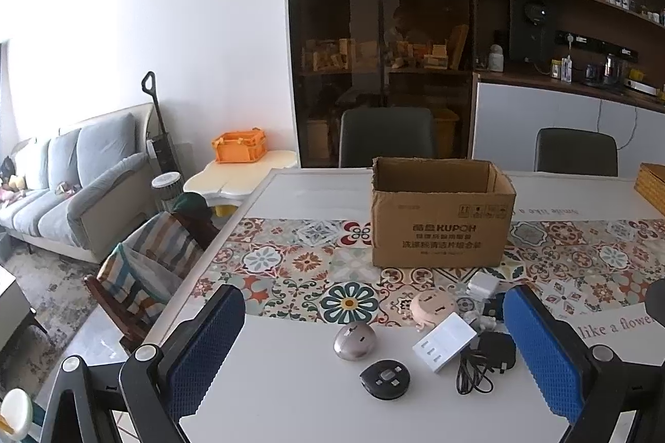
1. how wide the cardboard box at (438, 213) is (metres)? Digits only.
0.230
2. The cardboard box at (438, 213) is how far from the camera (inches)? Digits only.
19.2
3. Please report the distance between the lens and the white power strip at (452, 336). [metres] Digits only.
0.368
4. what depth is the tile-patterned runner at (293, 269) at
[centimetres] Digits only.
54.7
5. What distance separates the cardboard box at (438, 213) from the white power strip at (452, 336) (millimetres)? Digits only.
195
